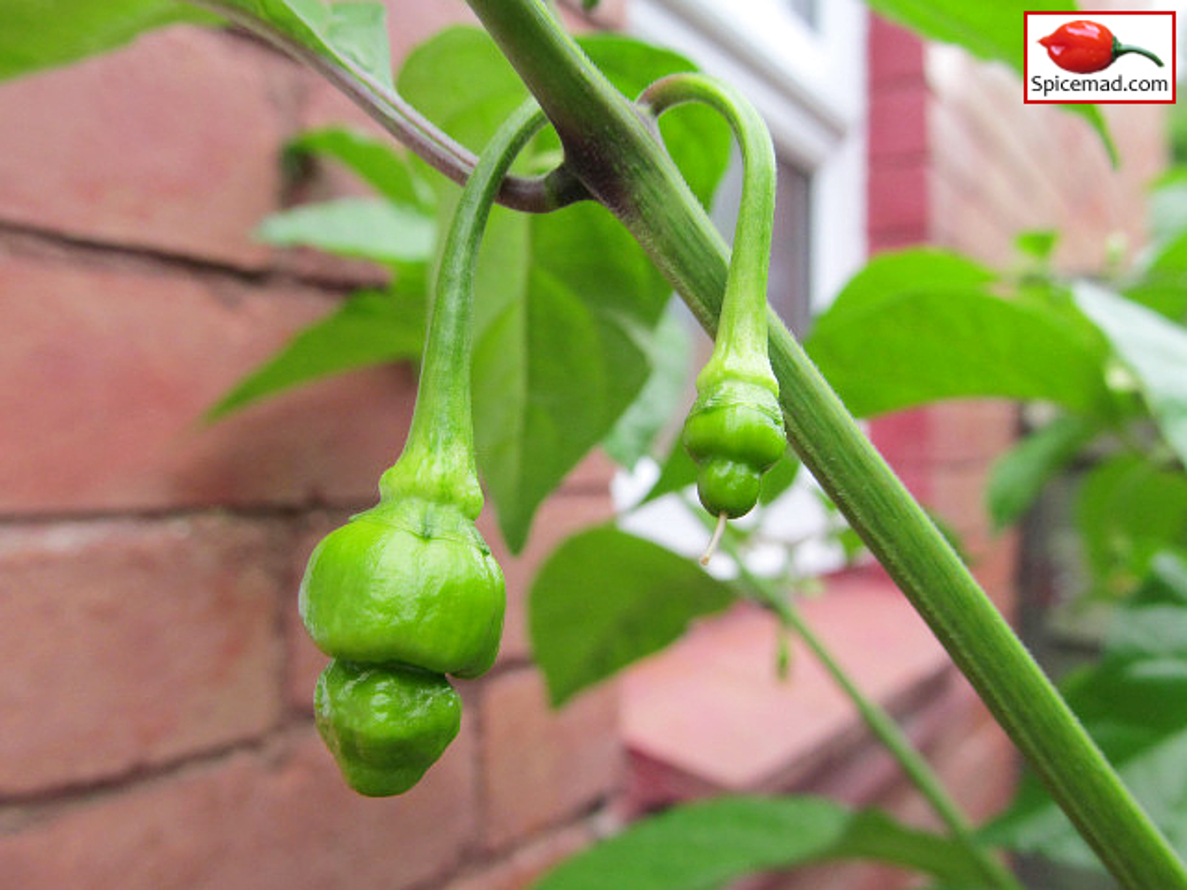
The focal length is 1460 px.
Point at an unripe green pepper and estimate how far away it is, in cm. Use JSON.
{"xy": [416, 549], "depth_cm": 13.7}
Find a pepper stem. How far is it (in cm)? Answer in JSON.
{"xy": [451, 342], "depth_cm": 14.1}
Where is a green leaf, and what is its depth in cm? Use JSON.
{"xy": [551, 280], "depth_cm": 20.7}
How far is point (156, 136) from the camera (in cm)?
26.9
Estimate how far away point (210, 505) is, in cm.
27.6
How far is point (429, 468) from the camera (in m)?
0.141
